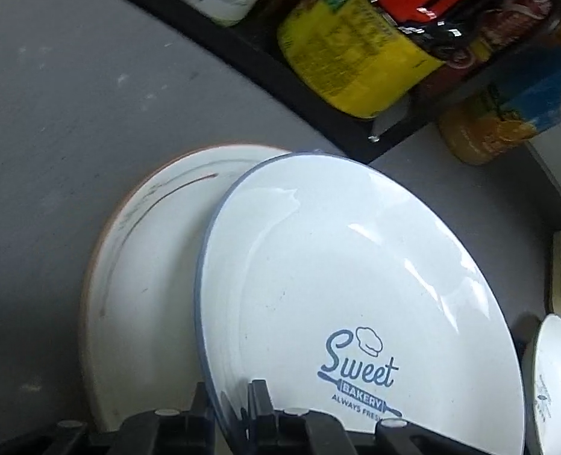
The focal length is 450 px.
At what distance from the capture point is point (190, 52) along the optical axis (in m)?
0.271

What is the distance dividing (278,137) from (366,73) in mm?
70

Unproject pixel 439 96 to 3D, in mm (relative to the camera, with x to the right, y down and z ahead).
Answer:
(98, -82, 258)

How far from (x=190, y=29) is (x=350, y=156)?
14.0 cm

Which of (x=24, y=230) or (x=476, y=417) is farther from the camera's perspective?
(x=476, y=417)

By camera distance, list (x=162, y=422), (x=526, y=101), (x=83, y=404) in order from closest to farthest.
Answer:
(x=162, y=422)
(x=83, y=404)
(x=526, y=101)

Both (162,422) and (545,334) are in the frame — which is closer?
(162,422)

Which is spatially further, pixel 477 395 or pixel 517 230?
pixel 517 230

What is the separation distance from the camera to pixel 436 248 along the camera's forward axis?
0.801 feet

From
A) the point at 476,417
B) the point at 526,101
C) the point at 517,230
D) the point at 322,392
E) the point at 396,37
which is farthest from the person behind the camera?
the point at 517,230

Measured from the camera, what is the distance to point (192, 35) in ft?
0.888

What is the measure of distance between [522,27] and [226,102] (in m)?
0.272

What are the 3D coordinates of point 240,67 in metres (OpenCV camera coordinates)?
(-0.024, -0.106, 0.281)

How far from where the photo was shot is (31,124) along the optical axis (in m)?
0.192

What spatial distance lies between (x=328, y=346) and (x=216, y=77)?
0.179m

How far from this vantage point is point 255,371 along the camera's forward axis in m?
0.168

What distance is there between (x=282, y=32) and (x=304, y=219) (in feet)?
0.477

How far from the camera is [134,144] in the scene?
222 millimetres

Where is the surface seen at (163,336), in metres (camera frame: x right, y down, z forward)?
(-0.045, 0.042, 0.167)

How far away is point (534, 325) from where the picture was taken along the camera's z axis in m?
0.422

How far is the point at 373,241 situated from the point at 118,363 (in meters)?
0.145

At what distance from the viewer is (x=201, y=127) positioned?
25.2 cm

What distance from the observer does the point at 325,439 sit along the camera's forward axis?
85 millimetres
